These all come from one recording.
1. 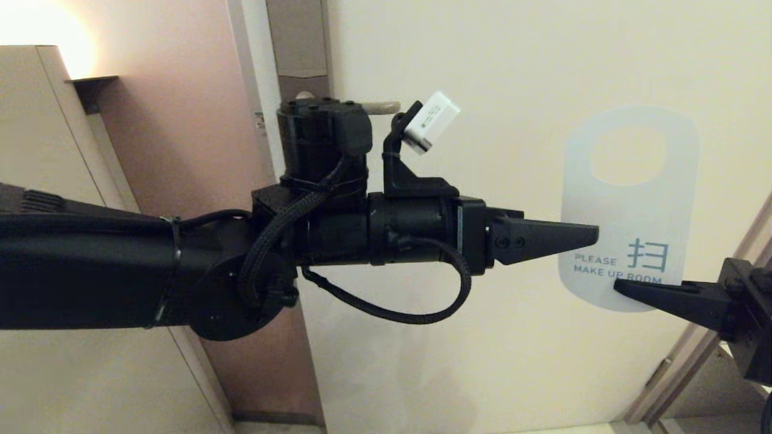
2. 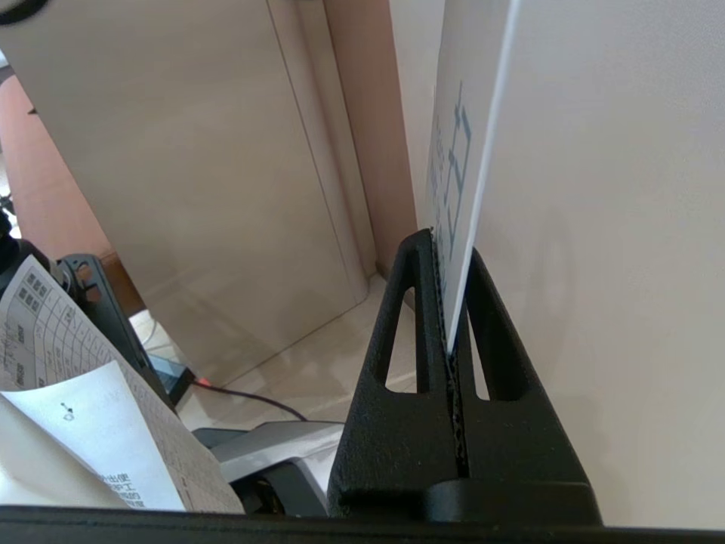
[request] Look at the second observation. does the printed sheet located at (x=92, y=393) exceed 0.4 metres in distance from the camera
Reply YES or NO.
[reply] NO
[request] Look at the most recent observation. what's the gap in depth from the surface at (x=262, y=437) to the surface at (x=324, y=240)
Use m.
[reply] roughly 0.285 metres
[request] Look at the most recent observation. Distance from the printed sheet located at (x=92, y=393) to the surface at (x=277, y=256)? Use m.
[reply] roughly 0.773 metres
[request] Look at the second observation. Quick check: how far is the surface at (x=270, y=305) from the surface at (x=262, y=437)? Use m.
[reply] roughly 0.360 metres
